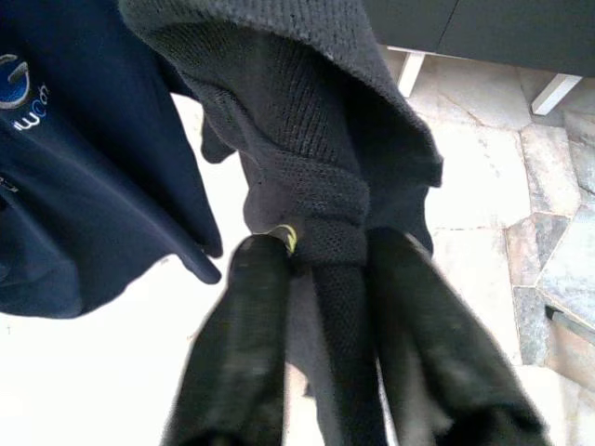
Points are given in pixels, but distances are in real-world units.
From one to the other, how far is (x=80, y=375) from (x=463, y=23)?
1.001 m

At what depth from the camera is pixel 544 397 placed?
72.8 centimetres

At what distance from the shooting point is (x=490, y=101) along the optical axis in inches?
40.33

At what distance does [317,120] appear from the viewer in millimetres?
81

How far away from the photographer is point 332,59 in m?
0.064

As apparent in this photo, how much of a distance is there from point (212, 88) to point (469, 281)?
0.827m

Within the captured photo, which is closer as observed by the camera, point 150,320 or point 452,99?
point 150,320

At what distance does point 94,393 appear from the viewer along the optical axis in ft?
2.280

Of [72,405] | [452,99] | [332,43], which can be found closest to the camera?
[332,43]

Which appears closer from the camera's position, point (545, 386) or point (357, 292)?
point (357, 292)

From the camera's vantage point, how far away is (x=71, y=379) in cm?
70.3

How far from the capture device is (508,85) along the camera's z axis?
105.3 centimetres

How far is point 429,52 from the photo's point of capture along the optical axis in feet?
2.640

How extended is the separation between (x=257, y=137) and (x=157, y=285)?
2.502 feet

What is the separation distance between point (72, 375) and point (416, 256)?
0.824 meters

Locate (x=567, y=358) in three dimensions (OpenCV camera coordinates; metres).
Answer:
(0.543, 0.272, 0.761)

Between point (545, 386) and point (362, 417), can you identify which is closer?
point (362, 417)

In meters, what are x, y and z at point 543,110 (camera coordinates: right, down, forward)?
(0.665, -0.312, 1.021)

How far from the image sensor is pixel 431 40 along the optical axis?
2.556 feet

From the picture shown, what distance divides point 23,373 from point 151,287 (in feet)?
0.880

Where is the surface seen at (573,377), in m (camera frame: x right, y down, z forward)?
(0.543, 0.305, 0.746)

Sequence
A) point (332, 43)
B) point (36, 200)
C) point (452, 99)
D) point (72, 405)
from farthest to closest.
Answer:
point (452, 99), point (72, 405), point (36, 200), point (332, 43)

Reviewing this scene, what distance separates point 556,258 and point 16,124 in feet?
3.227
